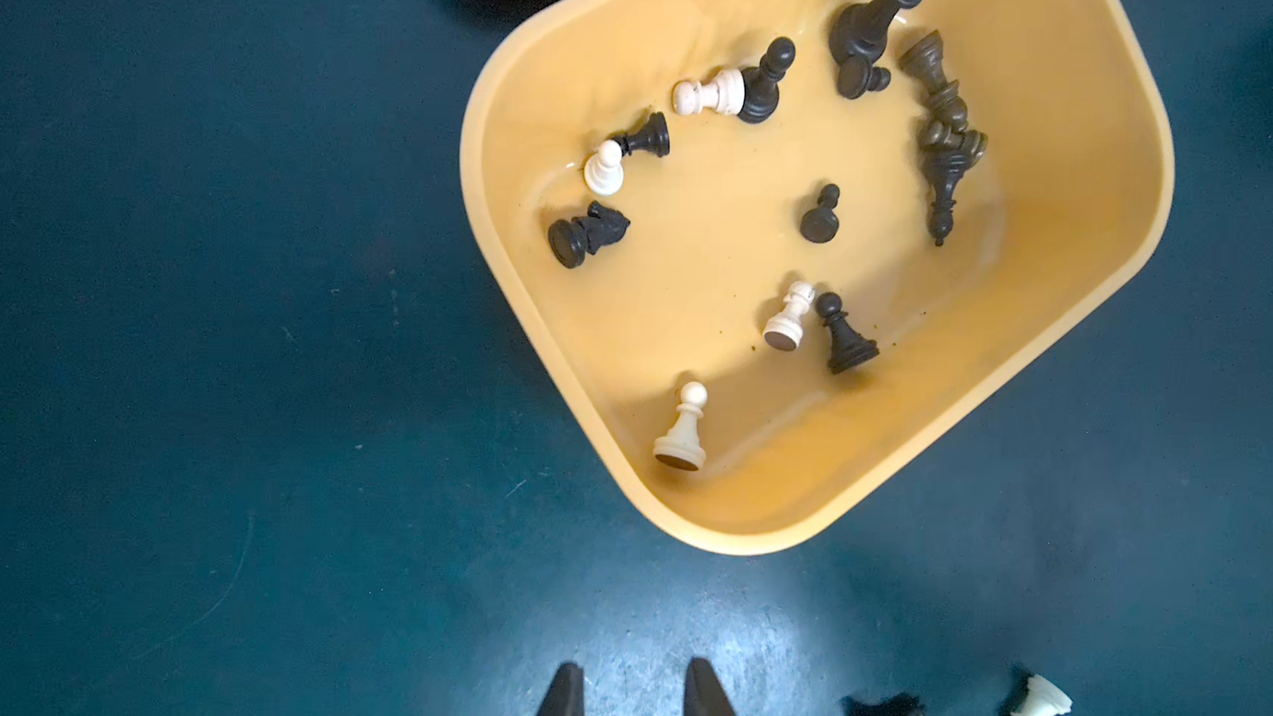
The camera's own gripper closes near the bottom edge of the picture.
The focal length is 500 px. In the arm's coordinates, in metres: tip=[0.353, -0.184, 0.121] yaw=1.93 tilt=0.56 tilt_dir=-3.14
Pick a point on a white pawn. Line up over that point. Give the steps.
White pawn: at (675, 448)
Where the gripper would land: (574, 565)
Offset right in the image ≈ 0.037 m
Offset up in the image ≈ 0.044 m
Image right, in the arm's axes = (cos(yaw), sin(yaw)) = (cos(1.93), sin(1.93)) = (-0.352, 0.936)
Image up, in the arm's axes = (-sin(yaw), cos(yaw)) = (-0.936, -0.352)
Move = offset right × image right + offset up × image up = 0.037 × (-0.352, 0.936) + 0.044 × (-0.936, -0.352) = (-0.054, 0.019) m
New position = tip + move = (0.353, -0.184) + (-0.054, 0.019) = (0.299, -0.165) m
Length of the move = √((-0.054)² + 0.019²) = 0.057 m
Lined up before moving (within 0.02 m)? 0.057 ≥ 0.02, so no
